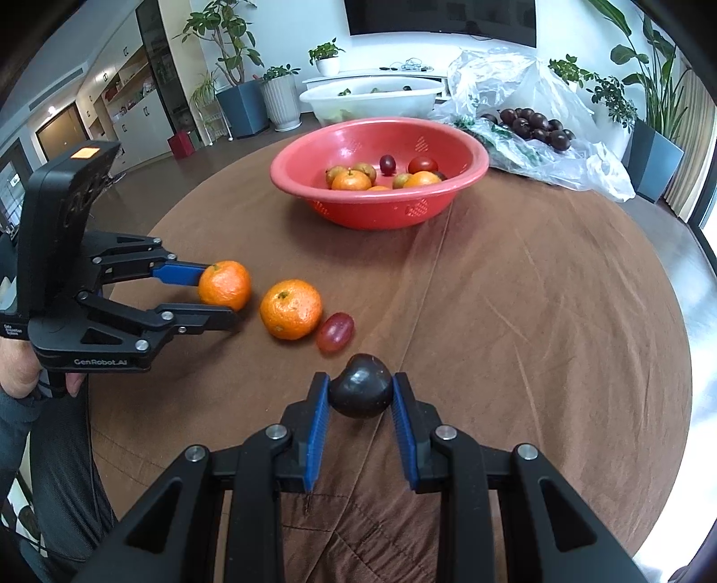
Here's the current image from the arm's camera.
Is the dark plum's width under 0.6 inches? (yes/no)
no
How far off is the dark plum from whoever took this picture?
Somewhere near 4.1 inches.
